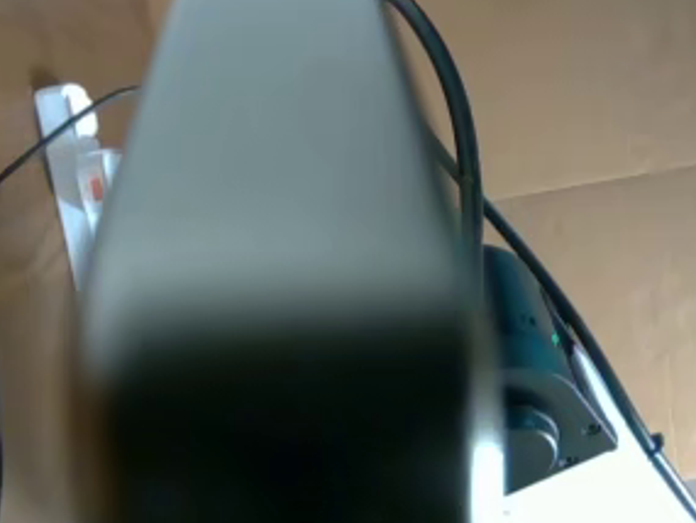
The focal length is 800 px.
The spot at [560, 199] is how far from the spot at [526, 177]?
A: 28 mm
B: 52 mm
B: 52 mm
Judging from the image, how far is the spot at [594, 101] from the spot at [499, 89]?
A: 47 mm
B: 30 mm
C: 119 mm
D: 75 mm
C: 119 mm
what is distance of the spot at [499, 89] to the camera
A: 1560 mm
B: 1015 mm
B: 1015 mm
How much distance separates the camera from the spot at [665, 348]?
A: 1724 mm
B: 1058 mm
B: 1058 mm
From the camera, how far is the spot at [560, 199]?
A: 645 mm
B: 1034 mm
B: 1034 mm
